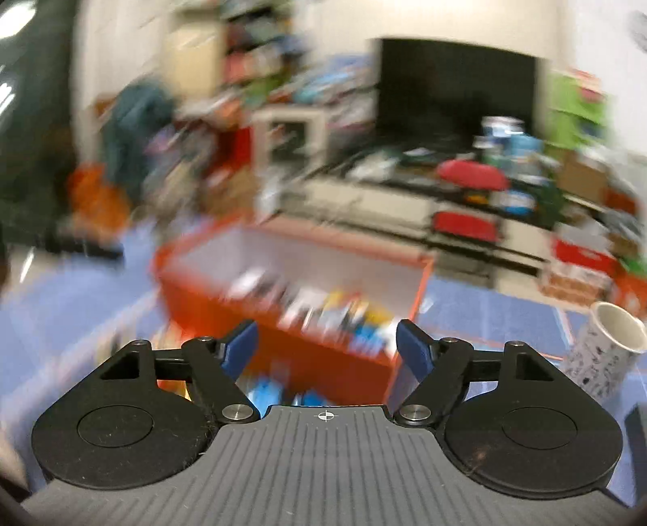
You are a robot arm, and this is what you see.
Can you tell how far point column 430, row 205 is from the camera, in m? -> Its depth is about 1.414 metres.
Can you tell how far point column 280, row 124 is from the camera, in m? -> Its depth is about 1.790 metres.
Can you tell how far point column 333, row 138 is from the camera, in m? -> Its depth is about 1.668 metres.
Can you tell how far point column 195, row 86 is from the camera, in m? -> Its depth is about 2.023 metres.
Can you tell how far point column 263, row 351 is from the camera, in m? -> Its depth is about 0.249 metres.
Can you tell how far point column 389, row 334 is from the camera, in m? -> Its depth is about 0.314 metres.
